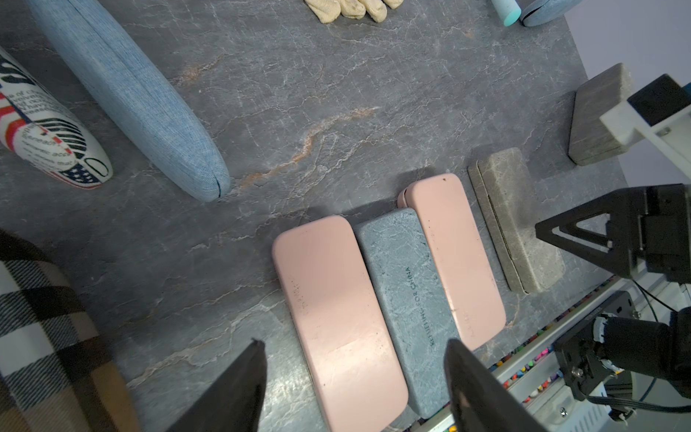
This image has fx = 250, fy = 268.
| the surface at (317, 105) to the surface at (69, 95) straight line | 191 millimetres |
| Distance (the surface at (374, 87), the surface at (456, 332)) | 256 millimetres |
| camera-to-surface at (69, 95) distance | 186 millimetres |
